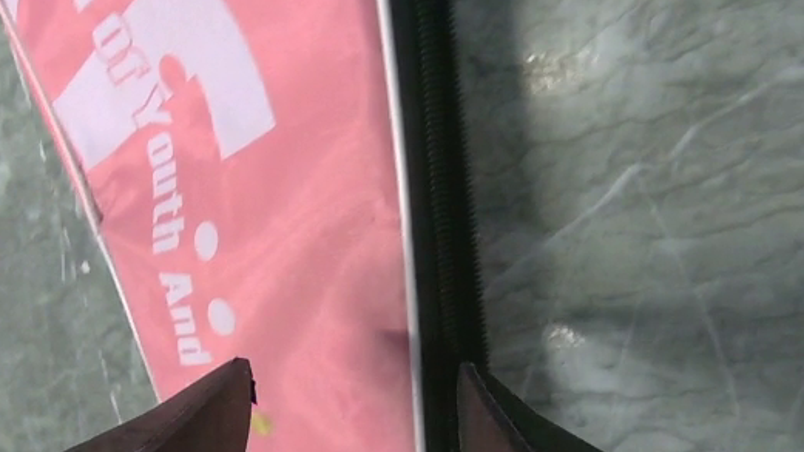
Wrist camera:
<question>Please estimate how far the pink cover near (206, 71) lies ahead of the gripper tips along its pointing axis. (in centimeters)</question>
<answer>Around 7.9 cm to go.</answer>
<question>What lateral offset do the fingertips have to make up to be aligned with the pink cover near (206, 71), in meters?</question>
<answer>About 0.044 m left.</answer>
